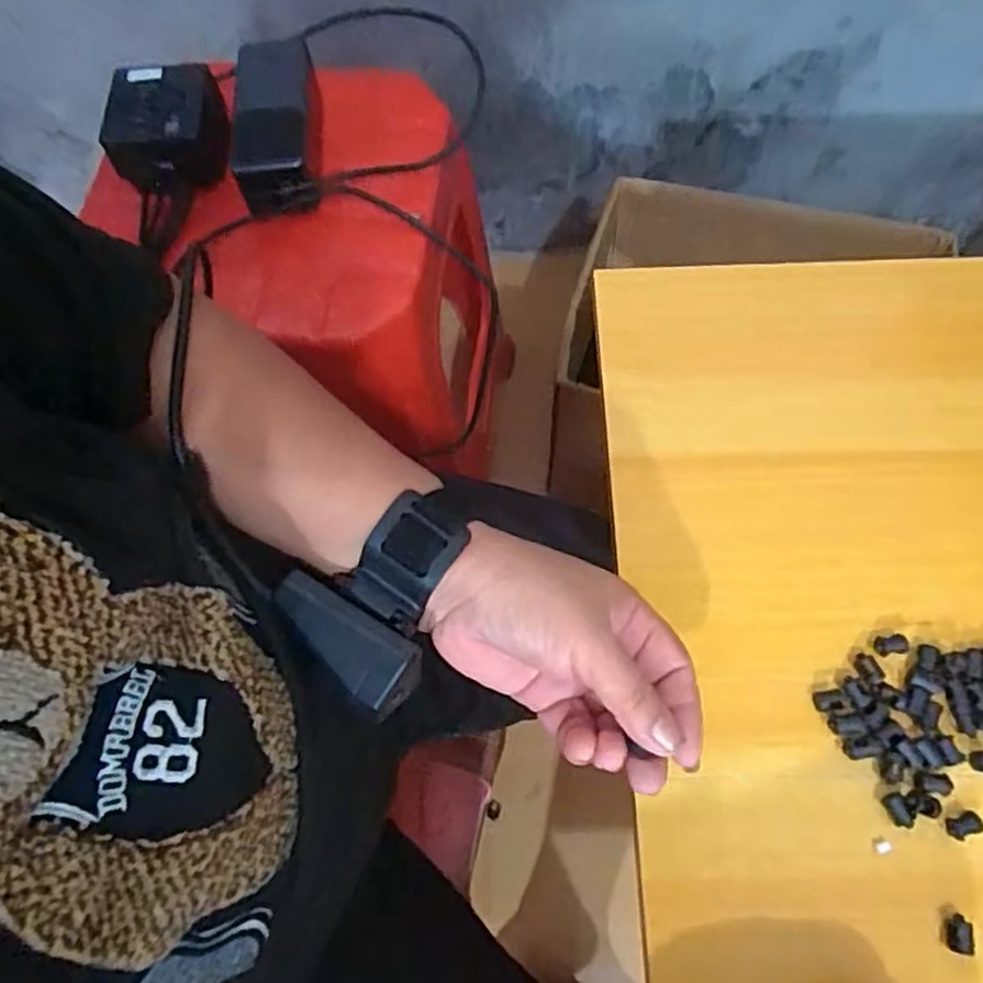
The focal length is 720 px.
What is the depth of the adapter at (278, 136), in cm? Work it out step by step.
Edge pixels: (270, 39), (274, 214)
Actual size ≈ 13.2 cm
Apparent size = √((274 - 270)² + (214 - 39)²) = 175 px
Depth = focal length · actual size / apparent size = 720 · 13.2 / 175 = 54.3 cm
